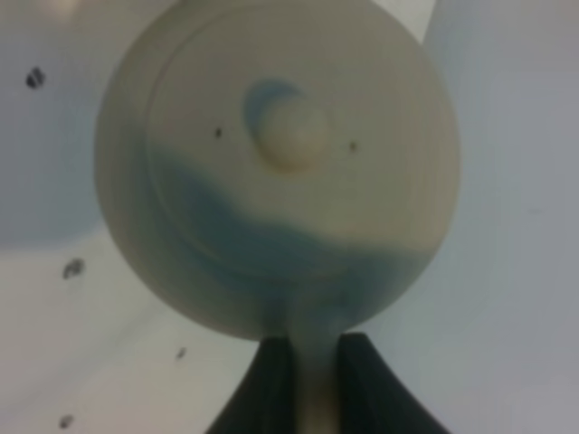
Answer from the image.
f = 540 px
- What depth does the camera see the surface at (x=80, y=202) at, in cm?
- approximately 21.6 centimeters
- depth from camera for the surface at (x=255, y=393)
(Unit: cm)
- approximately 9.1 centimeters
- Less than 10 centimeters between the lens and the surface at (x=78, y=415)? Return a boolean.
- false
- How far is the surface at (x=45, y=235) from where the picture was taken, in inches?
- approximately 8.2 inches
